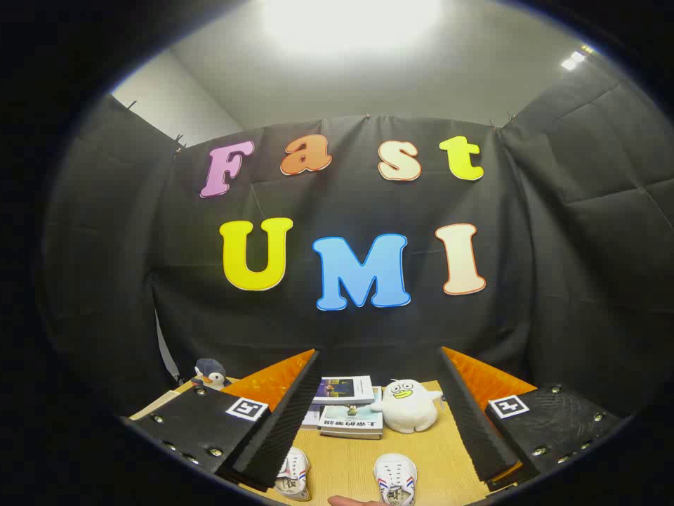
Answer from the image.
The spot at x=333, y=398 is at a depth of 55.5 centimetres.
Ranking the spot at x=337, y=107 and the spot at x=319, y=318 by depth, the farther comes out as the spot at x=337, y=107.
The camera sees the spot at x=241, y=146 at a depth of 108.6 centimetres.
The distance between the lens and the spot at x=357, y=96 is 208.6 centimetres.
As the crow flies, the spot at x=357, y=96 to the spot at x=241, y=146 is 185.7 centimetres.
The camera is separated from the spot at x=352, y=235 by 90.3 centimetres.
The spot at x=338, y=352 lies at roughly 84.1 centimetres from the camera.
